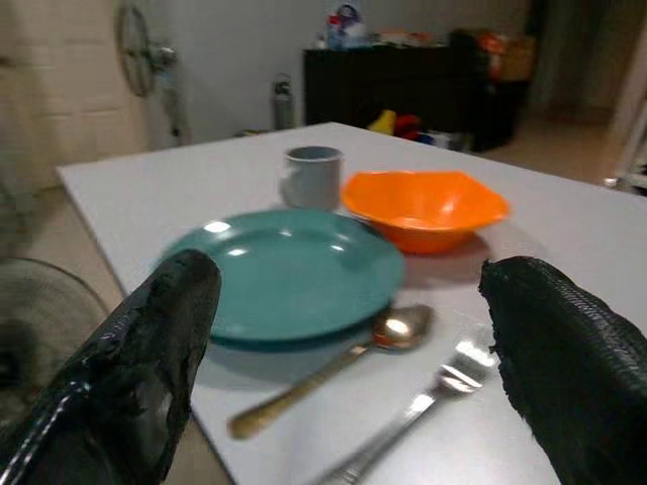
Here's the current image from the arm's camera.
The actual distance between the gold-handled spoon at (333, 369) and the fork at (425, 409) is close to 71 mm.
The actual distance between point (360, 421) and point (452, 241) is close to 229 mm.
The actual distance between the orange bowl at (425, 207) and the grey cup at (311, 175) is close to 149 mm.
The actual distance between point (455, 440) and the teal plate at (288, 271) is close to 226 mm.
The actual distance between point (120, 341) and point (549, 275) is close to 78 mm.
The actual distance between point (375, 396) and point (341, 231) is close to 207 mm.
